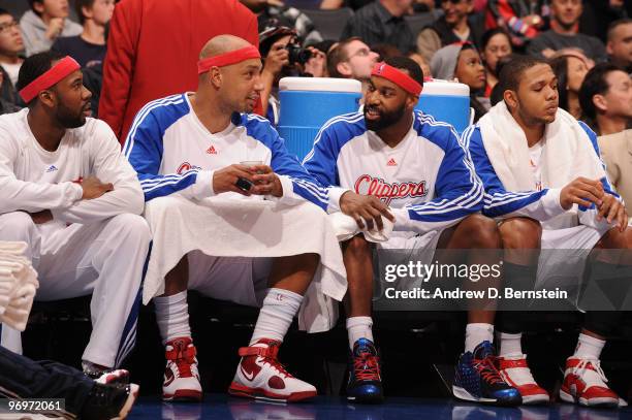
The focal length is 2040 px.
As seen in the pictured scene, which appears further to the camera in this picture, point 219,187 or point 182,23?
point 182,23

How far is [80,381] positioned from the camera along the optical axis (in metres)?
6.57

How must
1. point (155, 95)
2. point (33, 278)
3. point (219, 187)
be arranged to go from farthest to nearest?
point (155, 95) > point (219, 187) > point (33, 278)

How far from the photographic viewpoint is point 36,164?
816 centimetres

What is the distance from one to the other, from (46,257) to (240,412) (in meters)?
1.05

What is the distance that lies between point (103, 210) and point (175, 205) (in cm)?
33

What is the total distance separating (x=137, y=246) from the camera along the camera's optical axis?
789 cm

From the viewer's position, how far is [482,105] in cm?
1286

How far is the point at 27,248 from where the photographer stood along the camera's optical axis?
7.10m

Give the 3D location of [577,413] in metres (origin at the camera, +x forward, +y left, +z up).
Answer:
(8.09, -1.04, -0.81)

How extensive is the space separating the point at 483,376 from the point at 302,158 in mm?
2151

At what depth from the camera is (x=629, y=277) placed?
881cm

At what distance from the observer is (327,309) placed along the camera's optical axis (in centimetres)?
852

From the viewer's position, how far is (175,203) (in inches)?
320

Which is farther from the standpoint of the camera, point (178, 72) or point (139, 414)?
point (178, 72)

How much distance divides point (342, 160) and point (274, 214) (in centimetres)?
77

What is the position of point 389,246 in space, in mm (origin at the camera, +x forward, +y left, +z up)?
(8897, -322, -158)

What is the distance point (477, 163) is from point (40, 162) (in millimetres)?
2120

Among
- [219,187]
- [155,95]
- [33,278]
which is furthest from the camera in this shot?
[155,95]

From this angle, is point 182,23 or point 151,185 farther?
point 182,23

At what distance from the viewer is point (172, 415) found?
7.40m

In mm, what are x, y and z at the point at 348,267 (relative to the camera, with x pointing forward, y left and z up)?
(8406, -134, -238)

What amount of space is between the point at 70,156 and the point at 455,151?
5.79ft
